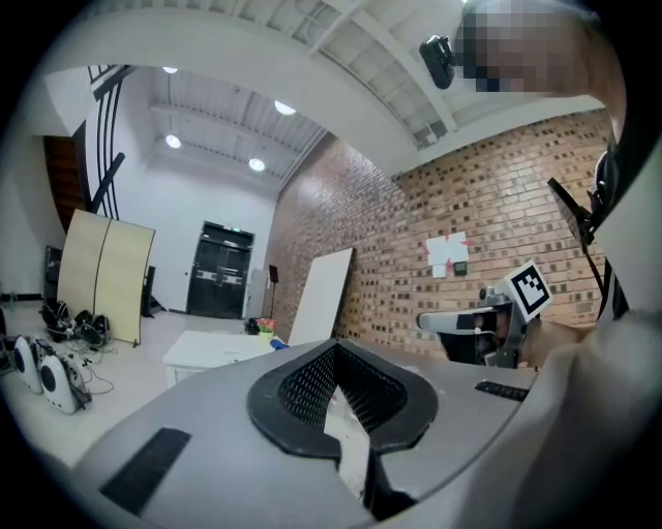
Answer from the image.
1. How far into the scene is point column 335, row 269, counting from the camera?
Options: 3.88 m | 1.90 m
1.90 m
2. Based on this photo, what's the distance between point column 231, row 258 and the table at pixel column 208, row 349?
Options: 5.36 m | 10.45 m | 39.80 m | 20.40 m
5.36 m
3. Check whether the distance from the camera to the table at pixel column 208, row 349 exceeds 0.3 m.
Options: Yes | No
Yes
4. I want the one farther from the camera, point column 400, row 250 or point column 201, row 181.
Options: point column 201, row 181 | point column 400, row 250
point column 201, row 181
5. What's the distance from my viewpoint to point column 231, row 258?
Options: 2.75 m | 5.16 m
5.16 m
